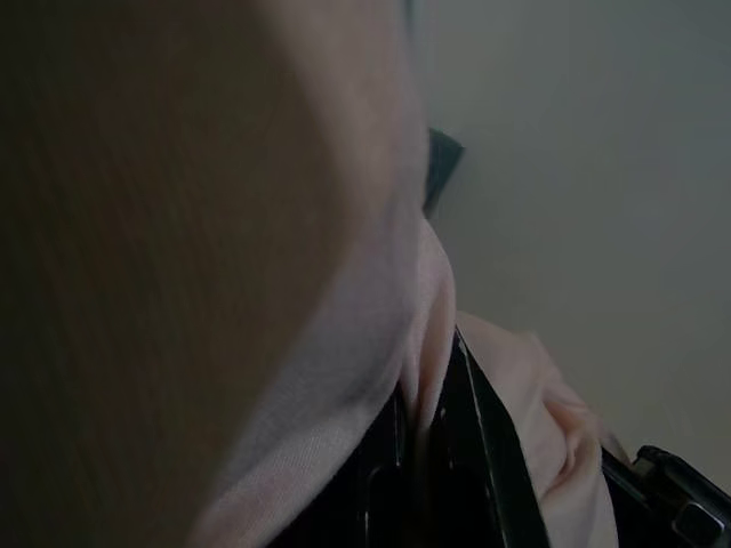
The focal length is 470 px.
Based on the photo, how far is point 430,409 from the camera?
71mm

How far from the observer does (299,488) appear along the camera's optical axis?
2.48 inches

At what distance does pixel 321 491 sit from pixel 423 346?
2.6cm

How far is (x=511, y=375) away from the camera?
0.113m

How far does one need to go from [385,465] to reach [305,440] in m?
0.012

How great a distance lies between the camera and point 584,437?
4.68 inches

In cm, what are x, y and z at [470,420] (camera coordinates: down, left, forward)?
(2.2, -1.5, 7.0)

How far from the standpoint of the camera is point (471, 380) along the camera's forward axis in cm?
7.4

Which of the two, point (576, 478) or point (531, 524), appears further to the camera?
point (576, 478)

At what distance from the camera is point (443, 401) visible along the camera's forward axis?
7.1 centimetres

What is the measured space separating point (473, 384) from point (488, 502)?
0.057ft

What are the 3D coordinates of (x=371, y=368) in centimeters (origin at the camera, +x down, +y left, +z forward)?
(1.4, 0.0, 7.0)

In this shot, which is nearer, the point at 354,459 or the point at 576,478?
the point at 354,459

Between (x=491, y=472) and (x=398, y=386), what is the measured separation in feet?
0.058

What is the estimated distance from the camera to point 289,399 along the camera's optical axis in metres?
0.065

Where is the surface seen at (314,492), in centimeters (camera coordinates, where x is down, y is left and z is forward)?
(3.0, 0.7, 6.3)

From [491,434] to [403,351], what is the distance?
18mm

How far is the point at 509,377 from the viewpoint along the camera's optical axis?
11.3 centimetres

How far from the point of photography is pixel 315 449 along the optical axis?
66mm

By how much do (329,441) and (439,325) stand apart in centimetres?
2.5
